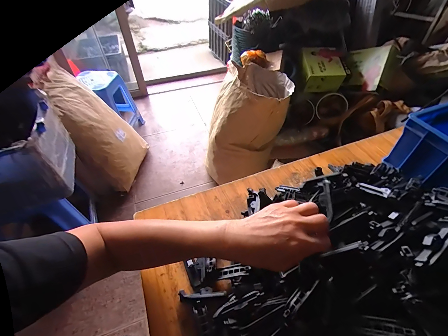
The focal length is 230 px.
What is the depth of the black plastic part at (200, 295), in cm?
33.2
